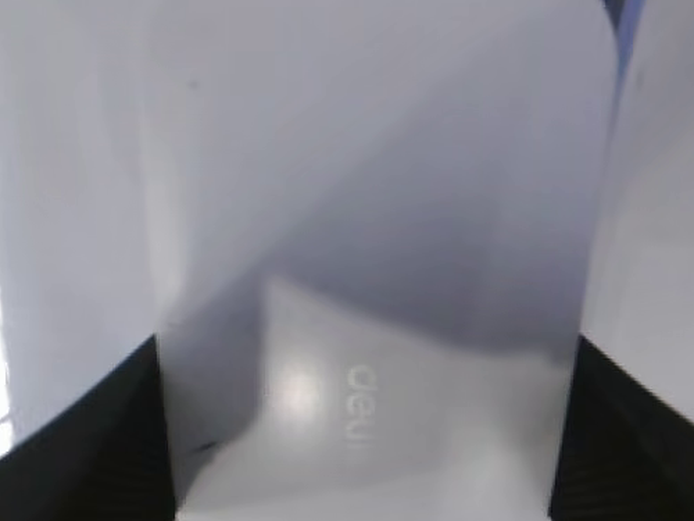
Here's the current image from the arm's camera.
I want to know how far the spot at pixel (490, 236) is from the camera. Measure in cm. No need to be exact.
9 centimetres.
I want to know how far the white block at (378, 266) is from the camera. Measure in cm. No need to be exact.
9 centimetres.
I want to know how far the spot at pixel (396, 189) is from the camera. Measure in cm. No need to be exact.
9 centimetres.
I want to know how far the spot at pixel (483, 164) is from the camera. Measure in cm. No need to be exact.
9 centimetres.
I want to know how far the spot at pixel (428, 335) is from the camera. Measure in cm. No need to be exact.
10 centimetres.
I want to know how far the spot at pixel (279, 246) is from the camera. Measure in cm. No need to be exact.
9 centimetres.
